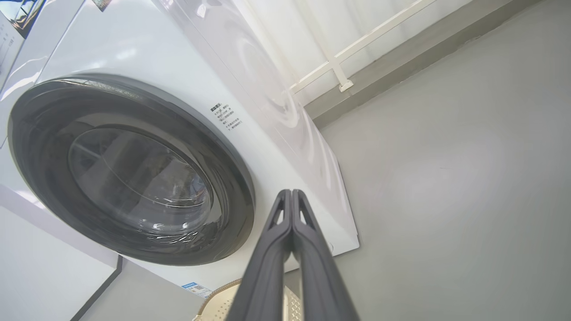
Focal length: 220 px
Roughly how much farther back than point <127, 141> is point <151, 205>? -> about 13.7cm
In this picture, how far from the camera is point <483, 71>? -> about 74.8cm
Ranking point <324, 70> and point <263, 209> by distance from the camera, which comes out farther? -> point <324, 70>
